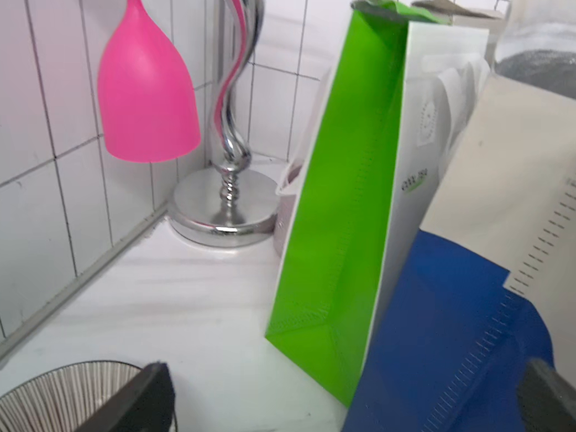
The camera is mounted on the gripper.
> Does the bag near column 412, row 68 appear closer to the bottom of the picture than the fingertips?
no
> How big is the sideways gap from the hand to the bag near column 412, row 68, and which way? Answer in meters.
0.043 to the right
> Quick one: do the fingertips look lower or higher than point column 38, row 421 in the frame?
higher
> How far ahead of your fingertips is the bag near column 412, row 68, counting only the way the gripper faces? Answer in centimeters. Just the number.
13.2
